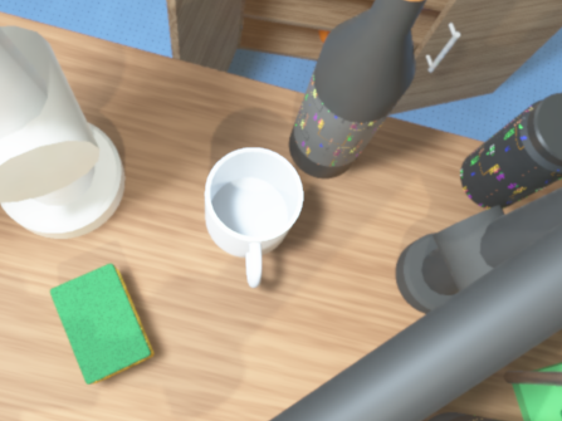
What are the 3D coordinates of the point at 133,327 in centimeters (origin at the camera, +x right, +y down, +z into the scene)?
(-13.2, 10.5, 52.1)

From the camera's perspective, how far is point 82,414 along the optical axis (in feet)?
1.749

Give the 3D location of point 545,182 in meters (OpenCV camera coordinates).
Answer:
(0.246, -0.026, 0.538)

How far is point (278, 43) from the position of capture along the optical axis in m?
1.612

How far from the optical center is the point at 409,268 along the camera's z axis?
57.2 cm

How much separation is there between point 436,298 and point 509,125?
18.0 cm

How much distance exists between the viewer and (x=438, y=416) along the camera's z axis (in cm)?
56.5

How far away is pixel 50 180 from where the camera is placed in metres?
0.443

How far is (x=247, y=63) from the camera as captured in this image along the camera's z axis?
1600 mm

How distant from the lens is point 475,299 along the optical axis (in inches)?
12.65

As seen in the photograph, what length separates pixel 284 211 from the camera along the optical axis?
0.603 meters

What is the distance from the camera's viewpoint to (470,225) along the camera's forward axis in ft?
1.544

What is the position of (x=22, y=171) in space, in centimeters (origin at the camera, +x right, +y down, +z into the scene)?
(-18.1, -2.7, 40.6)

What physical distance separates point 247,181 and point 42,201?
19.9 cm
